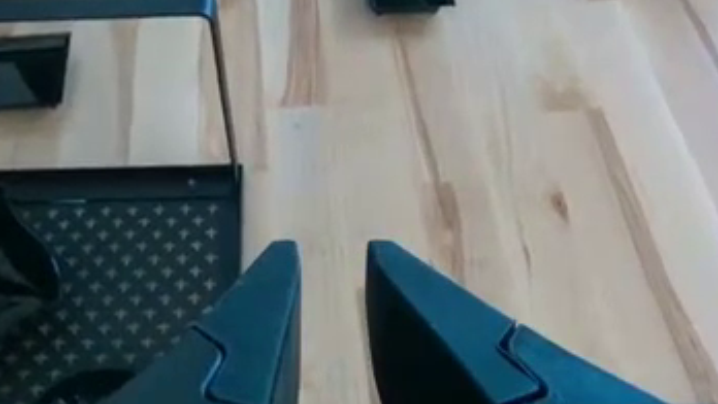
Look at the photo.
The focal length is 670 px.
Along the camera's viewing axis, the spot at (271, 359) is 6.8 centimetres out.
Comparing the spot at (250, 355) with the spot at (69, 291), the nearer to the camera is the spot at (250, 355).
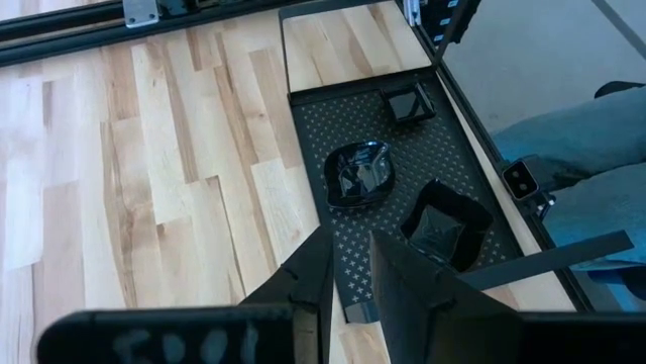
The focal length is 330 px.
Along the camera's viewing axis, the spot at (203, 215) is 41.3 centimetres out.
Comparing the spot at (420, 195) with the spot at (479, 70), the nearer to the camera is the spot at (420, 195).
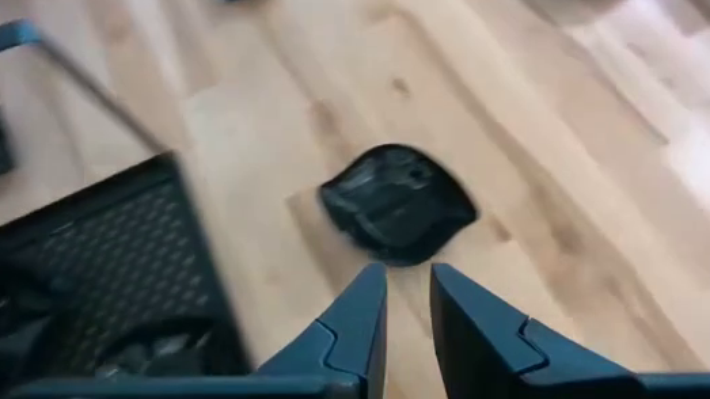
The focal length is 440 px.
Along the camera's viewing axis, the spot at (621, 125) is 33.3 centimetres out.
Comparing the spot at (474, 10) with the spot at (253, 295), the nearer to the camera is the spot at (253, 295).
